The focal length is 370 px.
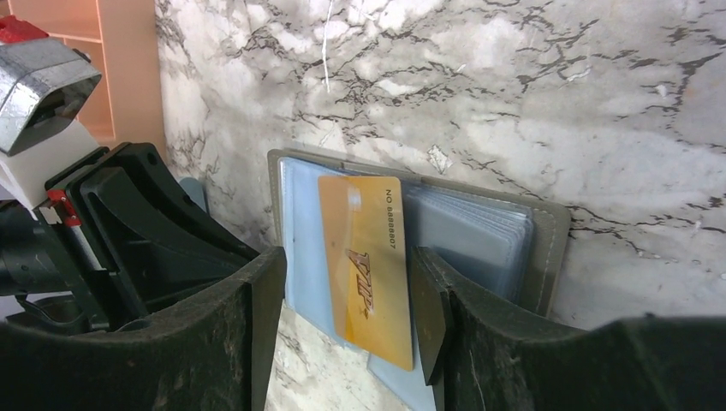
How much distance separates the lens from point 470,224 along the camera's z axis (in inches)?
5.30

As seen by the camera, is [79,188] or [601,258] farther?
[79,188]

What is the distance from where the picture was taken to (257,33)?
0.220 metres

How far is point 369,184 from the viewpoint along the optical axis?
158mm

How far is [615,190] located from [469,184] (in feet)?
0.158

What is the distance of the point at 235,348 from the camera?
8.9 cm

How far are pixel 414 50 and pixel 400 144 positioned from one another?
0.038m

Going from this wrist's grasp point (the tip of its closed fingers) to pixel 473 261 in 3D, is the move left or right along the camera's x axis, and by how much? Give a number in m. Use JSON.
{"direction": "right", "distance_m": 0.046}

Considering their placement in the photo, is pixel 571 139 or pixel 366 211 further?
pixel 366 211

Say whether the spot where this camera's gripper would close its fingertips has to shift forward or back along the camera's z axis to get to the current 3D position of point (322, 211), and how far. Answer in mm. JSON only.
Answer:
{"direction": "forward", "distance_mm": 37}

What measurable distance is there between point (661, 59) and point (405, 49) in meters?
0.086

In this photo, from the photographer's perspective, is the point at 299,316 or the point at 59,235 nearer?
the point at 59,235

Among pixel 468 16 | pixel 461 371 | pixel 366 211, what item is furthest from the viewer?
pixel 366 211

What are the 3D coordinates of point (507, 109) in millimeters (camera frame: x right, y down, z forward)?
(49, -34, 127)

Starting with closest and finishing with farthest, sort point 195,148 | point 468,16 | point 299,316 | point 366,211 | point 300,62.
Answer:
1. point 468,16
2. point 366,211
3. point 300,62
4. point 299,316
5. point 195,148

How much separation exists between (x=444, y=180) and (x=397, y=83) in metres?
0.046

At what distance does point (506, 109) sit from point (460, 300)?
0.239ft

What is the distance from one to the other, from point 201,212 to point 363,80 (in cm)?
13.4

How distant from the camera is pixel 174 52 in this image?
30.7 centimetres

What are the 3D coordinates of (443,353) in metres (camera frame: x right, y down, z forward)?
(0.020, 0.037, 0.094)

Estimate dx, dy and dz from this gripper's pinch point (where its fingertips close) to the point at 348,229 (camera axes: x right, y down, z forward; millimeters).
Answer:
(-1, -9, 24)

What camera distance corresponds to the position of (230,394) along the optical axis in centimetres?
8.5

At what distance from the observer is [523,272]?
0.433 feet

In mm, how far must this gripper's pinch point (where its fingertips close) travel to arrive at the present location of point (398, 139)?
54

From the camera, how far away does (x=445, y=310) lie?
0.092 m

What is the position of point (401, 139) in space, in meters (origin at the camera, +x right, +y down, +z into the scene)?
(0.016, -0.030, 0.161)

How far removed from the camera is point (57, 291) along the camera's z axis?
0.206 metres
